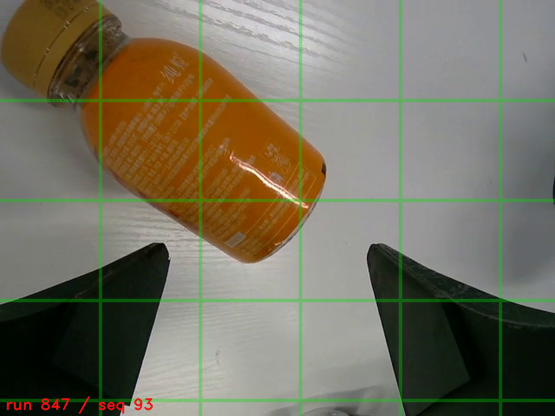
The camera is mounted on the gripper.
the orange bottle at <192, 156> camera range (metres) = 0.116
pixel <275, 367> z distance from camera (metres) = 0.277
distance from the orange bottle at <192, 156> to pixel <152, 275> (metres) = 0.052
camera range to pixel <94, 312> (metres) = 0.094
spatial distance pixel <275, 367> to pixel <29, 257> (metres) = 0.195
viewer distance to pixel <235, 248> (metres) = 0.139
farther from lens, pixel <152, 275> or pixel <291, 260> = pixel <291, 260>
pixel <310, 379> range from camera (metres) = 0.305
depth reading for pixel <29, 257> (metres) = 0.164
